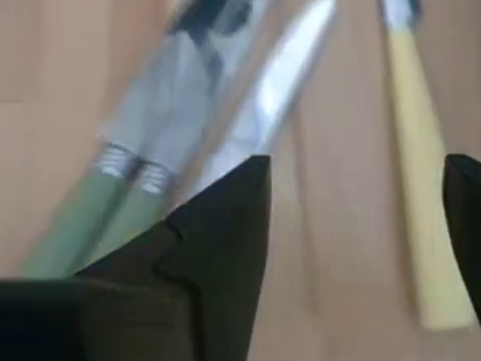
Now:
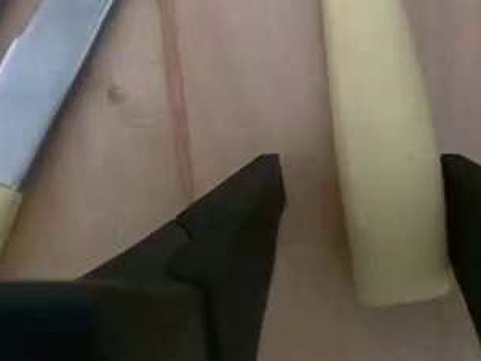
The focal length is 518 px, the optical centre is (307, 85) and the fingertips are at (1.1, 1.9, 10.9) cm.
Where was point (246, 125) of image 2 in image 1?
[346, 223]
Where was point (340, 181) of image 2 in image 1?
[409, 247]
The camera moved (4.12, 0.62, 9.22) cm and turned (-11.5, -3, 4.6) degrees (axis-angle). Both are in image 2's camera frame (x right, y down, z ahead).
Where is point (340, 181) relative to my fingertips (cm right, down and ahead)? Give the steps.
In image 1: (409, 247)
Lens distortion: small
Without the rotation = (409, 247) rotated by (11.5, 3, -4.6) degrees = (441, 130)
Disparity in x = 441 − 340 = 101 px
Pixels from centre = 441 − 307 = 134 px
Depth = (focal length × move right − pixels from centre × move ahead) / disparity = (518 × 4.12 − 134 × 9.22) / 101 = (2134.16 − 1235.48) / 101 = 898.68 / 101 = 8.9 cm
Right of the camera = (x − centre x) × depth / focal length = (340 − 307) × 8.9 / 518 = 0.6 cm
Down from the camera = (y − centre y) × depth / focal length = (181 − 85) × 8.9 / 518 = 1.6 cm
From the fingertips = (right, down, depth) − fingertips = (0.6, 1.6, 8.9) − (1.1, 1.9, 10.9) = (-0.5, -0.3, -2.0) cm
Between the fingers? yes
